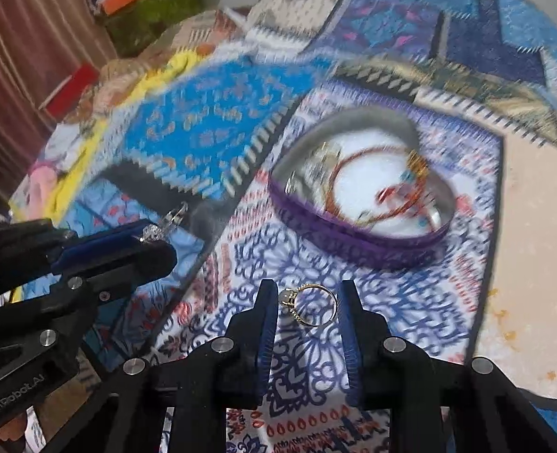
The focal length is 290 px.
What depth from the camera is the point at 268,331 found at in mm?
92

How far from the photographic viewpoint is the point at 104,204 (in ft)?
0.674

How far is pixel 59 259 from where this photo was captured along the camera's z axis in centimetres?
10.5

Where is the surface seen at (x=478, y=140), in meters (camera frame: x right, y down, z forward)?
(0.153, -0.066, 0.179)

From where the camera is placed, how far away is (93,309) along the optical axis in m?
0.092

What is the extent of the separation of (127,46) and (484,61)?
1770 mm

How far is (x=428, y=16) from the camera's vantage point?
1.246 feet

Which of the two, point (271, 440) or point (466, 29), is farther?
point (466, 29)

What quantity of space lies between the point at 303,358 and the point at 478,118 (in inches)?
8.87

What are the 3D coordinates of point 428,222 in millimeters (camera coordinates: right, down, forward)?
(73, -2, 129)

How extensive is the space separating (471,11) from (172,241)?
68.9 centimetres

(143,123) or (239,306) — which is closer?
(239,306)

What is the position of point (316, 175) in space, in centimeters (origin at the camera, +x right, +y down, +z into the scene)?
(2.1, -2.8, 15.9)

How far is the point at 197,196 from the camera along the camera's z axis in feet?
0.667

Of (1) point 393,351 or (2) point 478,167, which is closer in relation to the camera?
(1) point 393,351

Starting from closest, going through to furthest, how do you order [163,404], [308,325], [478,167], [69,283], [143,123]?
[163,404] → [69,283] → [308,325] → [478,167] → [143,123]

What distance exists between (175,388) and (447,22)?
2.066ft

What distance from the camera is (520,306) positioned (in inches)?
4.63

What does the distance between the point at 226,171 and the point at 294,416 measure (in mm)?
163

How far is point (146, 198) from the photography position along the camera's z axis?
0.209 meters

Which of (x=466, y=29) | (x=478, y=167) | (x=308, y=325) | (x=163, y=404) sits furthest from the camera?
(x=466, y=29)

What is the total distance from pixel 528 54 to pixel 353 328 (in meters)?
0.585

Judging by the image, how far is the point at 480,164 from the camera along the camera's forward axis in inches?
6.65
